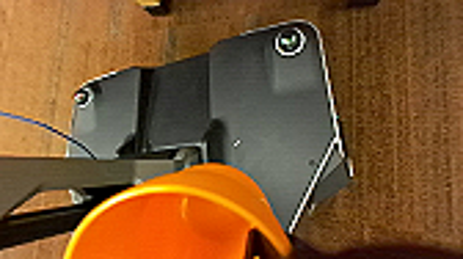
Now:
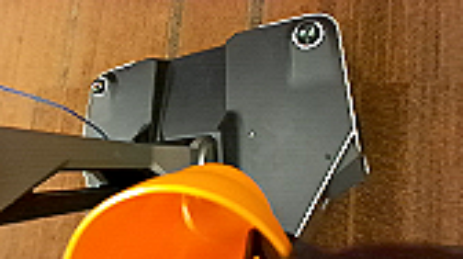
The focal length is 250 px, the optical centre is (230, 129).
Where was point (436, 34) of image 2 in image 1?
[430, 100]
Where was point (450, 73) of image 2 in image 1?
[446, 142]
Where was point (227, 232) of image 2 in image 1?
moved
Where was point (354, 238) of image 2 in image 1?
out of view
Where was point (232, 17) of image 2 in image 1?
hidden
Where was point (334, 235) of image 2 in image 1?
out of view
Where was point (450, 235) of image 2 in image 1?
out of view
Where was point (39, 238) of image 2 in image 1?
out of view
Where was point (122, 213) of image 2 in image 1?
on the gripper
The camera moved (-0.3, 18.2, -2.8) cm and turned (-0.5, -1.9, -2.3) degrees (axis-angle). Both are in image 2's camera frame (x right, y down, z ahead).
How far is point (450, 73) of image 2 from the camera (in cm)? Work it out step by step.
In image 1: (446, 142)
Lens distortion: small
Without the rotation = (446, 142) rotated by (0.5, 1.9, 2.3) degrees = (460, 149)
Disparity in y = 149 - 73 = 76 px
Pixels from centre = 149 - 129 = 20 px
Depth = (focal length * move down - pixels from centre * move ahead) / disparity = (250 * 18.2 - 20 * (-2.8)) / 76 = (4550 - (-56)) / 76 = 4606 / 76 = 60.6 cm
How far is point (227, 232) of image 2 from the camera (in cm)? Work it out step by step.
In image 1: it moved, so can't triangulate
Estimated depth ≈ 17.1 cm
